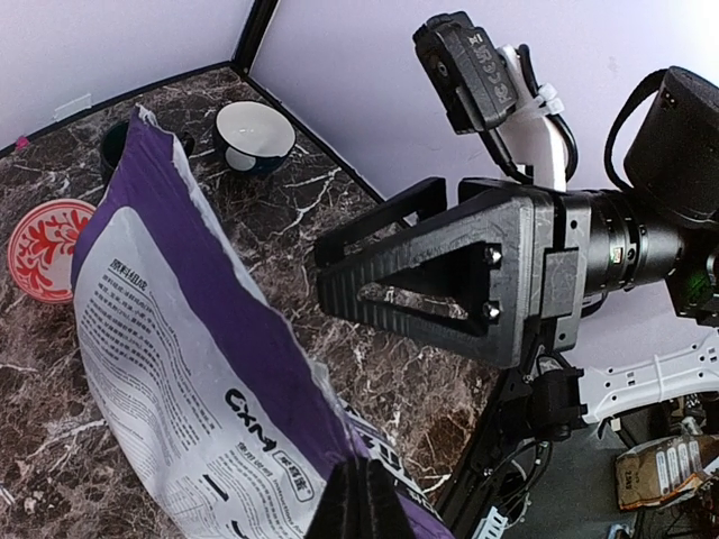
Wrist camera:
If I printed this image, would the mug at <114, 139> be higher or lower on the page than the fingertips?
higher
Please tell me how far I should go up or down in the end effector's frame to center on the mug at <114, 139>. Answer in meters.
up by 0.075 meters
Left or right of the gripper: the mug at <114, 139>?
left
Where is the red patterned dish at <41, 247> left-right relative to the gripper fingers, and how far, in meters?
left by 0.327 meters
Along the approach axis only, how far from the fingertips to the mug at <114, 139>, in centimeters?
roughly 32.5 centimeters
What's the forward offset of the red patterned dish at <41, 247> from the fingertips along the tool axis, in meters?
roughly 0.232 meters
